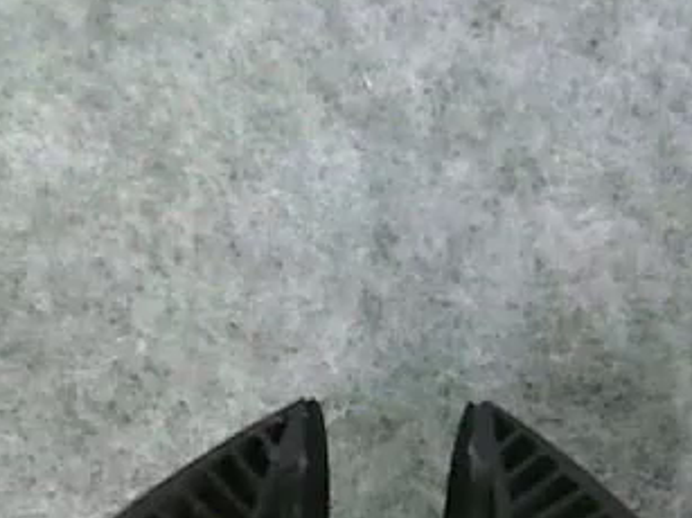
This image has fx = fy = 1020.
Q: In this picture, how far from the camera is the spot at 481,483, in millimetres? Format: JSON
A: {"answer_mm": 115}
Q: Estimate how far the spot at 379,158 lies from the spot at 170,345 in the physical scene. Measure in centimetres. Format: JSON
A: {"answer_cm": 3.9}
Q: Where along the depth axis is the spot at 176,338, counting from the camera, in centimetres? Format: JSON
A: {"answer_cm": 14.1}
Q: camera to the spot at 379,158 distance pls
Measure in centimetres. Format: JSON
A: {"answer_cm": 14.1}
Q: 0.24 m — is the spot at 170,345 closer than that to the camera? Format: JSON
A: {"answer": true}
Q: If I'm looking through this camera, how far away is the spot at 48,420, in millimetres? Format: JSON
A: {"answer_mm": 140}
